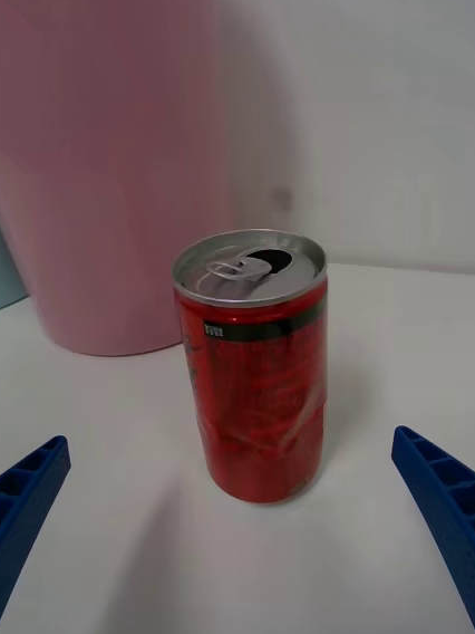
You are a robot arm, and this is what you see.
Say the depth of pixel (116, 174). Use a full sentence. The picture puts pixel (116, 174) at a depth of 22 cm.
Give the pixel coordinates of a can. (252, 373)
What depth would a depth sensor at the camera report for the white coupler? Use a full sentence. The camera can't see the white coupler from here.
camera to pixel (304, 224) distance pls
Use a full sentence. Pixel (304, 224) is at a depth of 36 cm.
